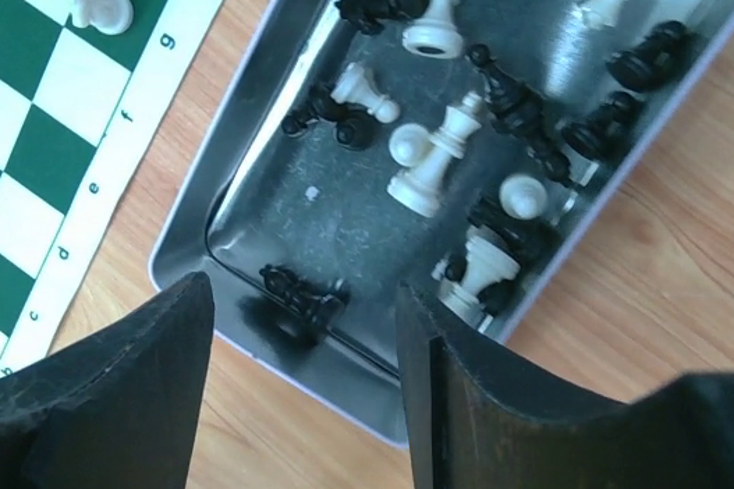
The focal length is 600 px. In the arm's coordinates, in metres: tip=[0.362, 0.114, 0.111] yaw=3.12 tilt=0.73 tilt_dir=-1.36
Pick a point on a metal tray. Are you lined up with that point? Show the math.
Metal tray: pixel (284, 204)
Spot straight below the gripper: (360, 224)
Gap right in the image ~ -0.031 m
Gap up in the image ~ 0.007 m
Image right, in the arm's axes = (cos(yaw), sin(yaw)) = (cos(3.12), sin(3.12)) = (-1.000, 0.022)
Image up, in the arm's axes = (-sin(yaw), cos(yaw)) = (-0.022, -1.000)
Move = gap right * image right + gap up * image up = -0.031 * (-1.000, 0.022) + 0.007 * (-0.022, -1.000) = (0.031, -0.008) m
New position = tip + move = (0.362, 0.114) + (0.031, -0.008) = (0.393, 0.106) m
Length of the move = sqrt(0.031**2 + (-0.008)**2) = 0.032 m
Lined up (within 0.02 m)? 0.032 >= 0.02, so no
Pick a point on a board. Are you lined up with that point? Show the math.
Board: pixel (34, 95)
Spot straight below the gripper: (360, 224)
Gap right in the image ~ -0.145 m
Gap up in the image ~ 0.053 m
Image right, in the arm's axes = (cos(yaw), sin(yaw)) = (cos(3.12), sin(3.12)) = (-1.000, 0.022)
Image up, in the arm's axes = (-sin(yaw), cos(yaw)) = (-0.022, -1.000)
Move = gap right * image right + gap up * image up = -0.145 * (-1.000, 0.022) + 0.053 * (-0.022, -1.000) = (0.144, -0.056) m
New position = tip + move = (0.362, 0.114) + (0.144, -0.056) = (0.506, 0.058) m
Length of the move = sqrt(0.144**2 + (-0.056)**2) = 0.155 m
Lined up (within 0.02 m)? 0.155 >= 0.02, so no
